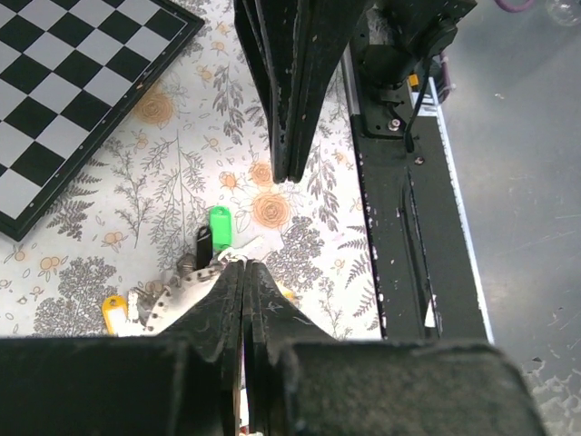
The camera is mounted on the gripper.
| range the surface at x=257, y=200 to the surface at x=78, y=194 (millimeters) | 180 |
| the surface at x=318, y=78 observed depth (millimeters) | 133 |
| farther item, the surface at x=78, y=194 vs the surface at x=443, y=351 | surface at x=78, y=194 |
